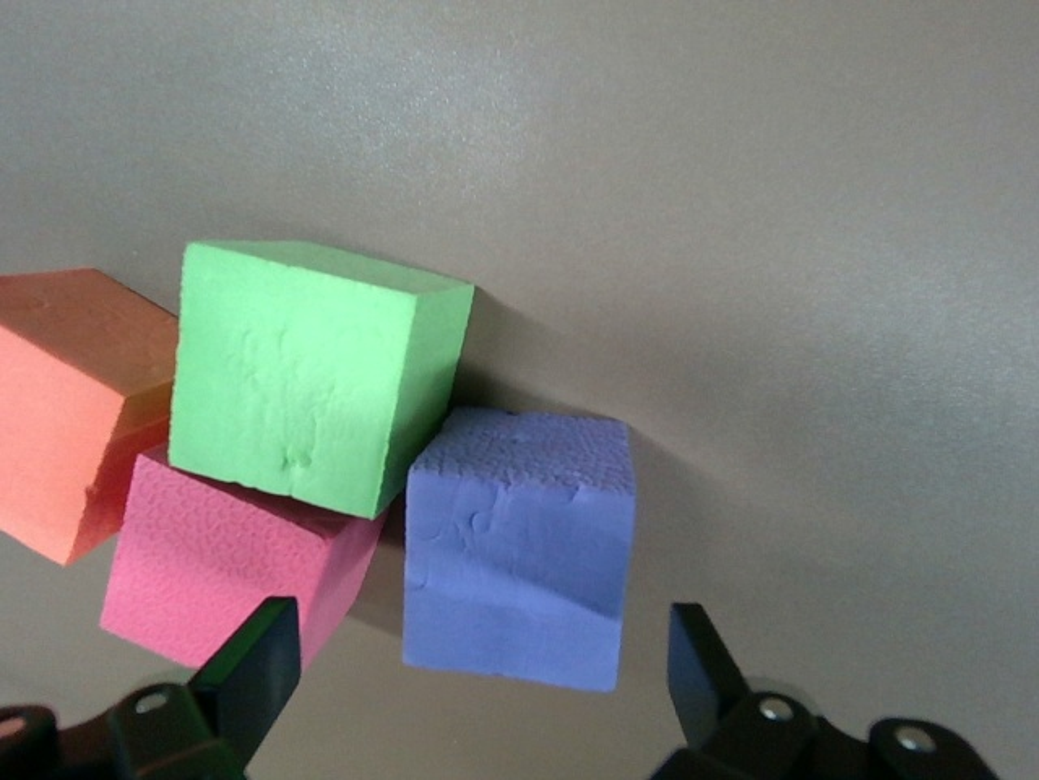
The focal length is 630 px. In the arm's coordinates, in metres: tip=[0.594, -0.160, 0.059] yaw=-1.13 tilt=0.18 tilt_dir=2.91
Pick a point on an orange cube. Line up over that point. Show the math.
Orange cube: at (72, 408)
Where the gripper would land: (488, 623)
Gap right in the image ≈ -0.113 m
Gap up in the image ≈ 0.059 m
Image right, in the arm's axes = (cos(yaw), sin(yaw)) = (cos(-1.13), sin(-1.13)) = (0.427, -0.904)
Image up, in the arm's axes = (-sin(yaw), cos(yaw)) = (0.904, 0.427)
Move = gap right · image right + gap up · image up = -0.113 · (0.427, -0.904) + 0.059 · (0.904, 0.427) = (0.005, 0.127) m
Goal = tip + move = (0.594, -0.160) + (0.005, 0.127) = (0.599, -0.033) m
Length of the move = √(0.005² + 0.127²) = 0.127 m
Lined up to begin with (within 0.02 m)? 0.127 ≥ 0.02, so no
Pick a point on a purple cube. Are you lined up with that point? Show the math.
Purple cube: at (520, 551)
Where the gripper would land: (488, 623)
Gap right in the image ≈ 0.009 m
Gap up in the image ≈ 0.021 m
Image right, in the arm's axes = (cos(yaw), sin(yaw)) = (cos(-1.13), sin(-1.13)) = (0.427, -0.904)
Image up, in the arm's axes = (-sin(yaw), cos(yaw)) = (0.904, 0.427)
Move = gap right · image right + gap up · image up = 0.009 · (0.427, -0.904) + 0.021 · (0.904, 0.427) = (0.023, 0.001) m
Goal = tip + move = (0.594, -0.160) + (0.023, 0.001) = (0.617, -0.159) m
Length of the move = √(0.023² + 0.001²) = 0.023 m
Lined up (within 0.02 m)? 0.023 ≥ 0.02, so no
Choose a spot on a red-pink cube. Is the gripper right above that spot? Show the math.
Red-pink cube: at (228, 561)
Where the gripper would land: (488, 623)
Gap right in the image ≈ -0.074 m
Gap up in the image ≈ 0.015 m
Image right, in the arm's axes = (cos(yaw), sin(yaw)) = (cos(-1.13), sin(-1.13)) = (0.427, -0.904)
Image up, in the arm's axes = (-sin(yaw), cos(yaw)) = (0.904, 0.427)
Move = gap right · image right + gap up · image up = -0.074 · (0.427, -0.904) + 0.015 · (0.904, 0.427) = (-0.018, 0.073) m
Goal = tip + move = (0.594, -0.160) + (-0.018, 0.073) = (0.576, -0.087) m
Length of the move = √((-0.018)² + 0.073²) = 0.075 m
Lined up (within 0.02 m)? 0.075 ≥ 0.02, so no
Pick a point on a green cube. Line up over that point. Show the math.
Green cube: at (309, 374)
Where the gripper would land: (488, 623)
Gap right in the image ≈ -0.043 m
Gap up in the image ≈ 0.069 m
Image right, in the arm's axes = (cos(yaw), sin(yaw)) = (cos(-1.13), sin(-1.13)) = (0.427, -0.904)
Image up, in the arm's axes = (-sin(yaw), cos(yaw)) = (0.904, 0.427)
Move = gap right · image right + gap up · image up = -0.043 · (0.427, -0.904) + 0.069 · (0.904, 0.427) = (0.044, 0.068) m
Goal = tip + move = (0.594, -0.160) + (0.044, 0.068) = (0.638, -0.092) m
Length of the move = √(0.044² + 0.068²) = 0.081 m
Lined up to begin with (within 0.02 m)? 0.081 ≥ 0.02, so no
